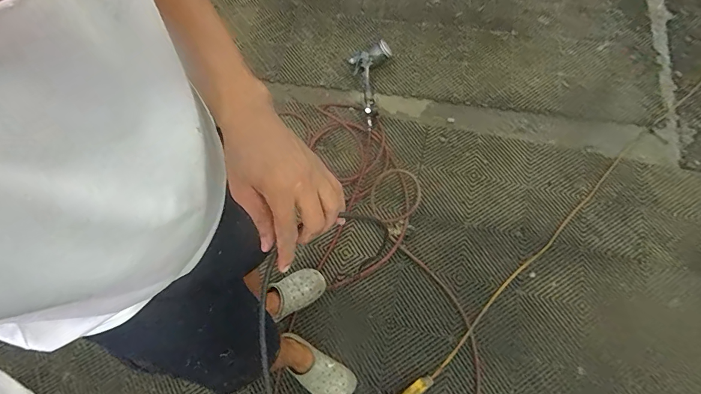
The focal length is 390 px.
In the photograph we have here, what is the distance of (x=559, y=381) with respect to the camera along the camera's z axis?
1.203 m

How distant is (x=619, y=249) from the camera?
137.1 cm

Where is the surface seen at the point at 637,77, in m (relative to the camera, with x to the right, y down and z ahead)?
(1.180, -0.493, 1.620)

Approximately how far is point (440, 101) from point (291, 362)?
3.880 ft

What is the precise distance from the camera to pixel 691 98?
158.1cm

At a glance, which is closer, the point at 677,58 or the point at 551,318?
the point at 551,318

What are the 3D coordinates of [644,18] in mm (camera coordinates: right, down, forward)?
(1334, -809, 1784)

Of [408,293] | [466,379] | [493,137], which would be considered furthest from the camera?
[493,137]

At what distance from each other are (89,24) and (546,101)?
1722 millimetres

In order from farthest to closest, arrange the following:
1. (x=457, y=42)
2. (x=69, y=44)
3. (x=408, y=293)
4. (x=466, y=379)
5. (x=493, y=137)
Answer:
1. (x=457, y=42)
2. (x=493, y=137)
3. (x=408, y=293)
4. (x=466, y=379)
5. (x=69, y=44)

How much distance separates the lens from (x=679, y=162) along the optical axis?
146.7 cm

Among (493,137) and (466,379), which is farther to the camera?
(493,137)

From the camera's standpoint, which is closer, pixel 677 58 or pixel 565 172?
pixel 565 172

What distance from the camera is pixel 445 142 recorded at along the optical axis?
1583 mm

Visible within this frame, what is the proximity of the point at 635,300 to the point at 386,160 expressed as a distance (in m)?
0.958

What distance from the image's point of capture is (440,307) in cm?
131.7

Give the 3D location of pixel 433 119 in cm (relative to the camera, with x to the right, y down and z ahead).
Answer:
(34.5, -32.0, 163.3)

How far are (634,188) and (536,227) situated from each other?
390 millimetres

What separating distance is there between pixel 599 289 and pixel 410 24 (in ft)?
4.303

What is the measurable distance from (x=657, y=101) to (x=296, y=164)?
5.784 ft

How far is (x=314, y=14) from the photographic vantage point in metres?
1.867

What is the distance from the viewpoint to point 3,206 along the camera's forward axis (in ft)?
0.701

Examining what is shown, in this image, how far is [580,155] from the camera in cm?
148.0
